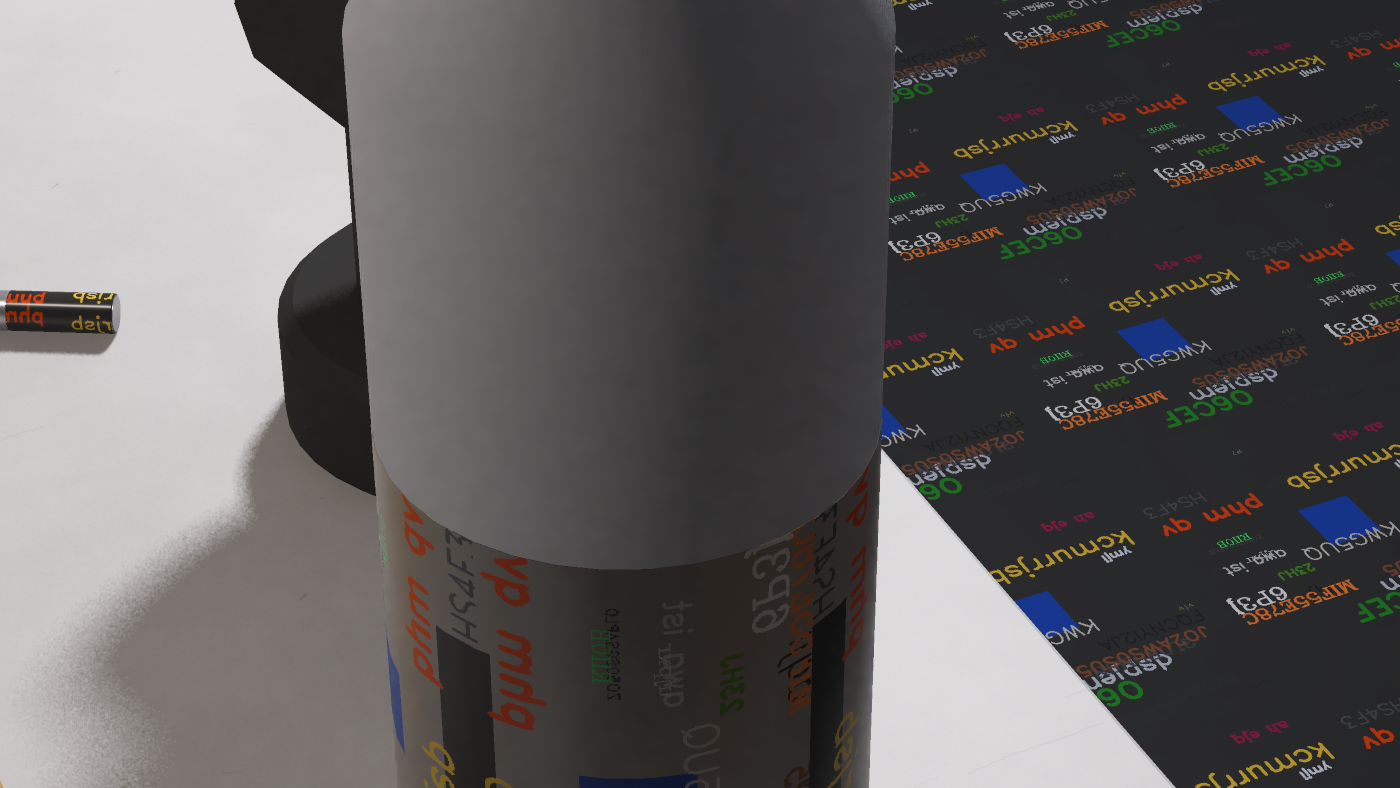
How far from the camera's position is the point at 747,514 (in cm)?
54.8

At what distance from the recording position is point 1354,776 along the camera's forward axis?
6.690 feet

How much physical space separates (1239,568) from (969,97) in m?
0.607

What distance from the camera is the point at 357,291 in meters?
0.819

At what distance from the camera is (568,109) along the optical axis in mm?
502

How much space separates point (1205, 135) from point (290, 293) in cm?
187.9

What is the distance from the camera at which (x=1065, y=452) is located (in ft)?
7.550

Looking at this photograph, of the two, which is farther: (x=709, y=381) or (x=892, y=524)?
(x=892, y=524)

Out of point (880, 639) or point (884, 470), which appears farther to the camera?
point (884, 470)

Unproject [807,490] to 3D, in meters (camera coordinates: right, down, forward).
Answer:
(0.018, 0.016, 0.554)

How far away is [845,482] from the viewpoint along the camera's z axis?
1.847 ft

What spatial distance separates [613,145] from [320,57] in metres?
0.275

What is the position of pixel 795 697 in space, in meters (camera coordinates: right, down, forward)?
(0.016, 0.052, 0.579)

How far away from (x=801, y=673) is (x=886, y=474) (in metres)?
0.250

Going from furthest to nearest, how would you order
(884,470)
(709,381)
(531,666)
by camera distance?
1. (884,470)
2. (531,666)
3. (709,381)

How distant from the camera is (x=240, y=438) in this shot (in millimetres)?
836

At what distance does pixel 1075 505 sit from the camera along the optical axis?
225.4cm

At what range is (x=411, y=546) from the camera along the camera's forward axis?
1.866 feet

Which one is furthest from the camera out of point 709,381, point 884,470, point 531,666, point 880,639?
point 884,470

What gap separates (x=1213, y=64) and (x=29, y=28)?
6.008 ft

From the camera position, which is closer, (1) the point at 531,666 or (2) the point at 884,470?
(1) the point at 531,666

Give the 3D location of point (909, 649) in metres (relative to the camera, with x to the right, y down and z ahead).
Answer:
(0.048, 0.058, 0.770)
